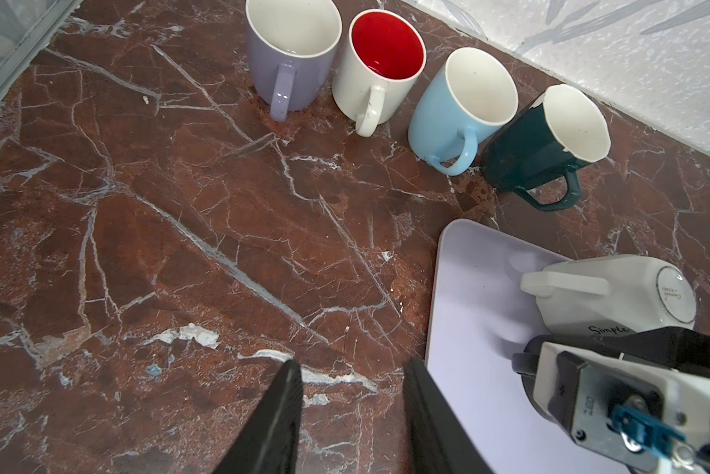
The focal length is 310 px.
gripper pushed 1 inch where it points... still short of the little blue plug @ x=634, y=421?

No.

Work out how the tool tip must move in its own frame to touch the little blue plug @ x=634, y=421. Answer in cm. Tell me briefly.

It's 12.0 centimetres right, 4.9 centimetres down and 1.5 centimetres forward.

